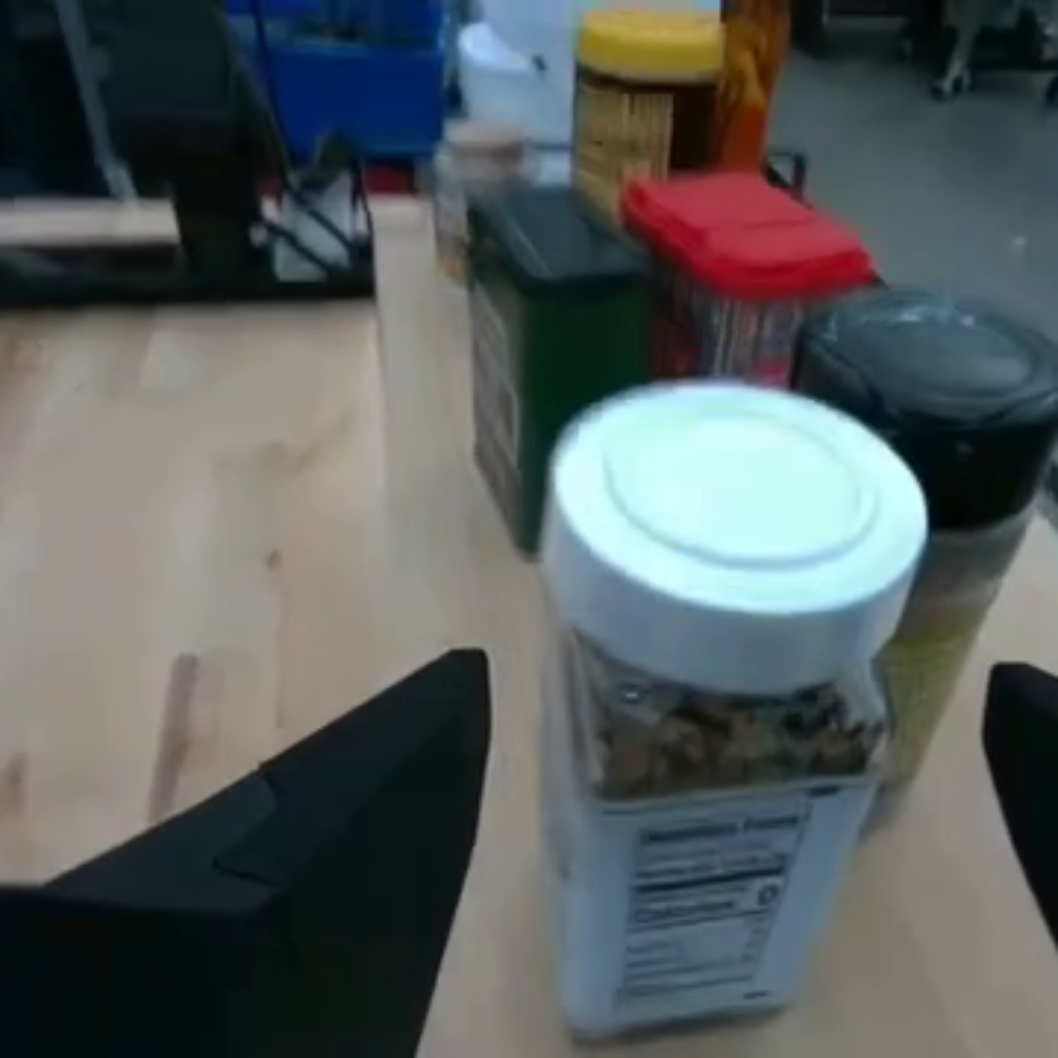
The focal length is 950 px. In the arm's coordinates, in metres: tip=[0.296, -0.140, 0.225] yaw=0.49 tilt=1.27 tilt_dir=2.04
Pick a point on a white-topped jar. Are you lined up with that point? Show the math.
White-topped jar: at (739, 518)
Spot straight below the gripper: (745, 698)
Gap right in the image ≈ -0.002 m
Gap up in the image ≈ 0.010 m
Image right, in the arm's axes = (cos(yaw), sin(yaw)) = (cos(0.49), sin(0.49)) = (0.882, 0.471)
Image up, in the arm's axes = (-sin(yaw), cos(yaw)) = (-0.471, 0.882)
Move = gap right · image right + gap up · image up = -0.002 · (0.882, 0.471) + 0.010 · (-0.471, 0.882) = (-0.006, 0.008) m
Target = tip + move = (0.296, -0.140) + (-0.006, 0.008) = (0.290, -0.132) m
Length of the move = √((-0.006)² + 0.008²) = 0.010 m
Lined up (within 0.02 m)? 0.010 < 0.02, so yes
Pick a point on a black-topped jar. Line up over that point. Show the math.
Black-topped jar: at (921, 362)
Spot straight below the gripper: (745, 698)
Gap right in the image ≈ 0.029 m
Gap up in the image ≈ 0.056 m
Image right, in the arm's axes = (cos(yaw), sin(yaw)) = (cos(0.49), sin(0.49)) = (0.882, 0.471)
Image up, in the arm's axes = (-sin(yaw), cos(yaw)) = (-0.471, 0.882)
Move = gap right · image right + gap up · image up = 0.029 · (0.882, 0.471) + 0.056 · (-0.471, 0.882) = (-0.001, 0.063) m
Target = tip + move = (0.296, -0.140) + (-0.001, 0.063) = (0.295, -0.077) m
Length of the move = √((-0.001)² + 0.063²) = 0.063 m
Already lined up (within 0.02 m)? 0.063 ≥ 0.02, so no
